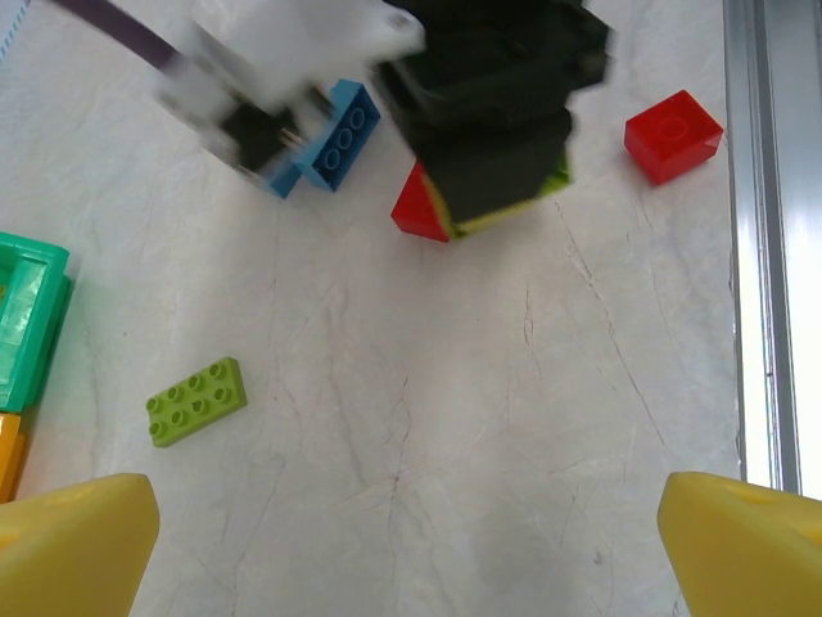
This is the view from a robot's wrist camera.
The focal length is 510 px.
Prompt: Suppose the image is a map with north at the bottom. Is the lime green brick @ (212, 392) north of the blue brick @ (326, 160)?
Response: Yes

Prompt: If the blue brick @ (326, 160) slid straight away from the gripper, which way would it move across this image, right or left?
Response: Left

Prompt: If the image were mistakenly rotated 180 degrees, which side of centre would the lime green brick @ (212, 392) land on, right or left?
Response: Right

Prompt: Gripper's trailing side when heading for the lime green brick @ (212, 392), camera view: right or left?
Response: Right

